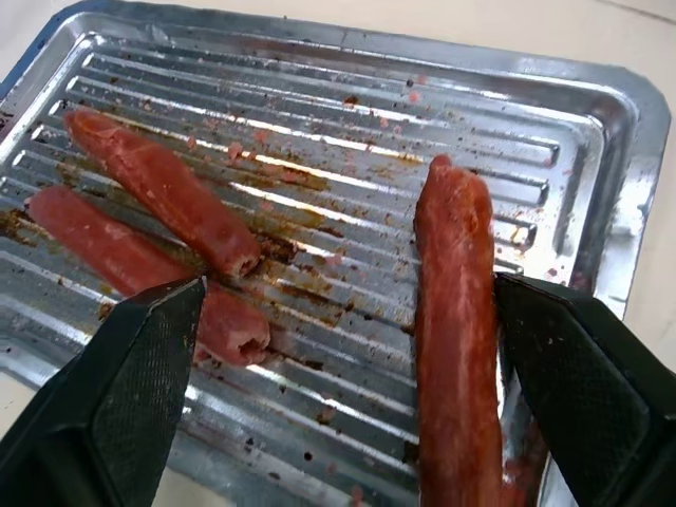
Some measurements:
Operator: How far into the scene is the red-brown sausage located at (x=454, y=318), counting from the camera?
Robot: 0.094 m
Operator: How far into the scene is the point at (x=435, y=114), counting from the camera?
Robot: 0.139 m
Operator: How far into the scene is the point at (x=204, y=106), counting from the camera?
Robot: 0.164 m
